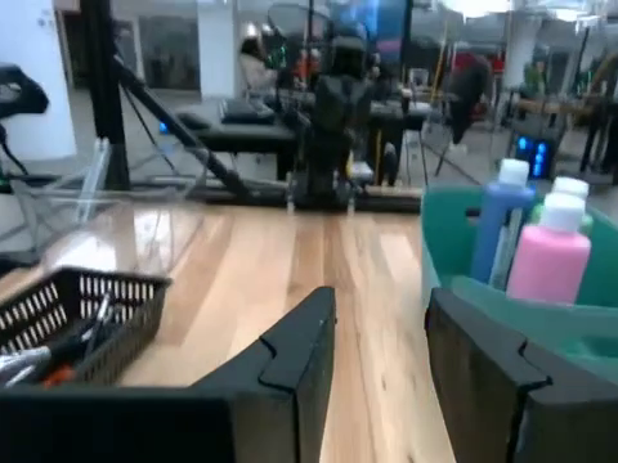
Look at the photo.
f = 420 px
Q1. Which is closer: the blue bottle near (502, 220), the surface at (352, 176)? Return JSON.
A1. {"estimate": "blue bottle near (502, 220)"}

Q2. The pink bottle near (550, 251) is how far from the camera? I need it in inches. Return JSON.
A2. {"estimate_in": 11.3}

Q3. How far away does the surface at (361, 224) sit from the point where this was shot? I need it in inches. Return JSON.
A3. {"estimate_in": 27.8}

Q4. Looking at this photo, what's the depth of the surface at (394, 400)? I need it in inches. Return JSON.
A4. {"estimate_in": 13.1}

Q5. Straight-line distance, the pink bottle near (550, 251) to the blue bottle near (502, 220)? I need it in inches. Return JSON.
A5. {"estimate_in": 5.4}

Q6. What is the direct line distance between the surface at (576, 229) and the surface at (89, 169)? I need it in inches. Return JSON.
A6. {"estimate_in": 26.9}

